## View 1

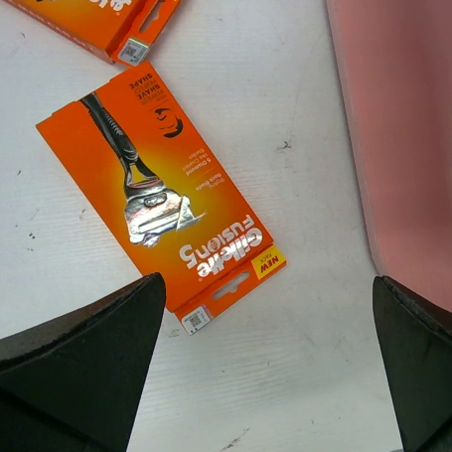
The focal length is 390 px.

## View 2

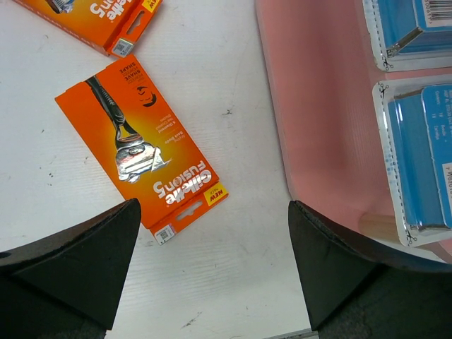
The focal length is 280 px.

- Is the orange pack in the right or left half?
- Left.
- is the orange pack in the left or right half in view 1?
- Left.
